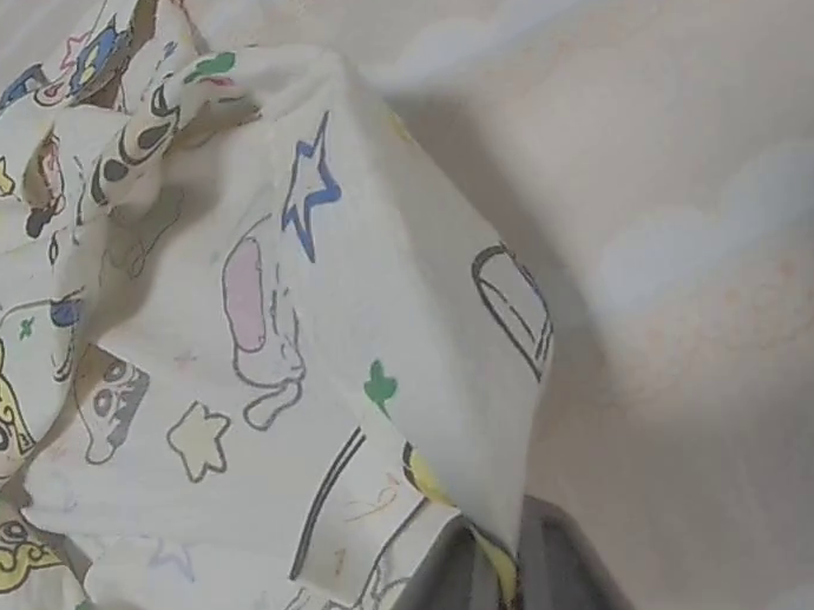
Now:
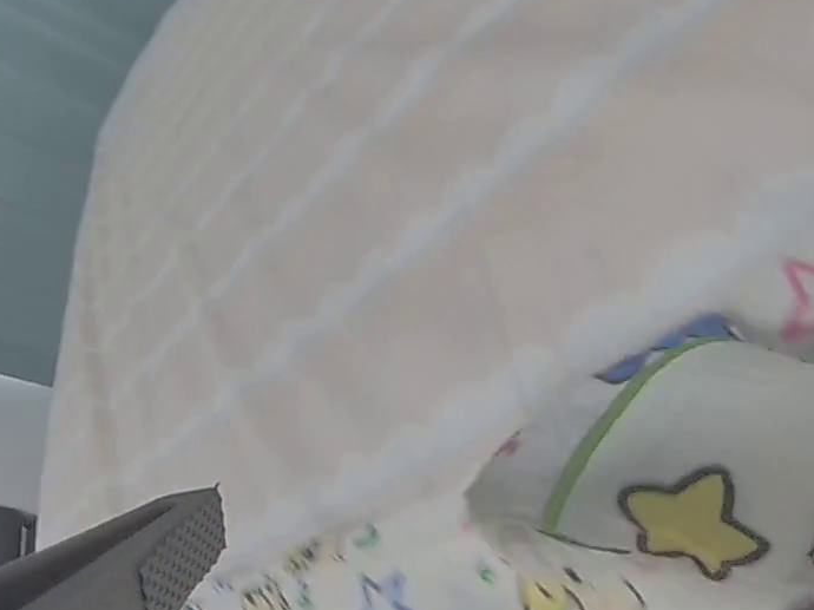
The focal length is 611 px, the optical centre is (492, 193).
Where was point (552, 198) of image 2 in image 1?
[54, 19]
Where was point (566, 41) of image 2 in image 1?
out of view
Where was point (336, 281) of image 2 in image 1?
out of view
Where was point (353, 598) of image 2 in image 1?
out of view
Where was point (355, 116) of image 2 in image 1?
out of view
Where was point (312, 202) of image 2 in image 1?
out of view
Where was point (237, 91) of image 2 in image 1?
out of view
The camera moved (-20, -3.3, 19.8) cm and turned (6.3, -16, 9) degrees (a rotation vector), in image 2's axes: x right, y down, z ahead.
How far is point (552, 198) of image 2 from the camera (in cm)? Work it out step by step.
Same point in image 1: (54, 19)
Lens distortion: too large to triangulate
Depth ≈ 19.2 cm
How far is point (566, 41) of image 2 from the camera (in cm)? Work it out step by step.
Same point in image 1: out of view, so can't triangulate
Depth ≈ 21.7 cm
